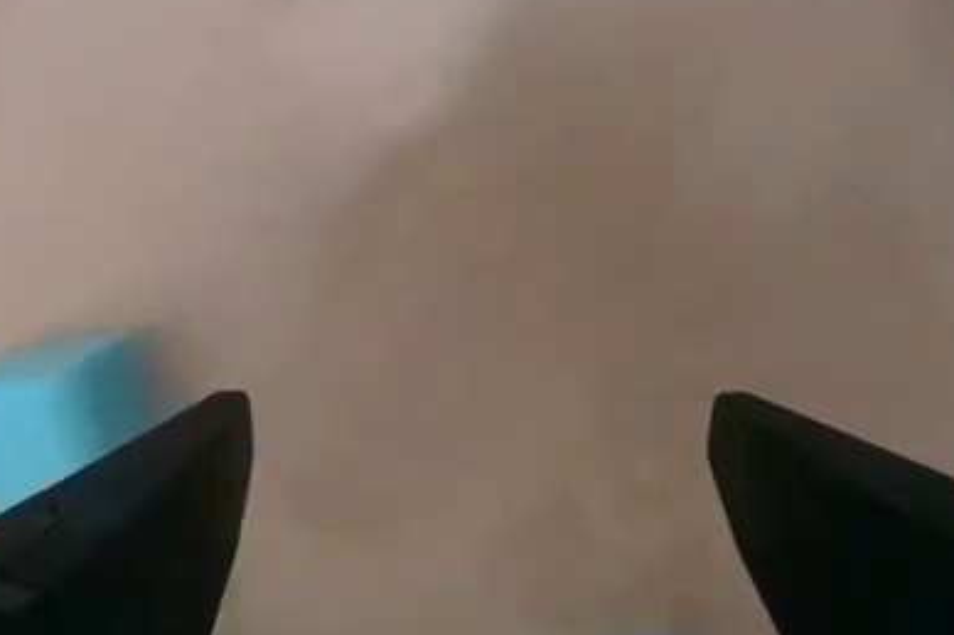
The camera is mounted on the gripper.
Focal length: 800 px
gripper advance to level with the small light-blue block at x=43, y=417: 42 mm
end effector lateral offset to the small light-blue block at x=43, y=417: 81 mm left
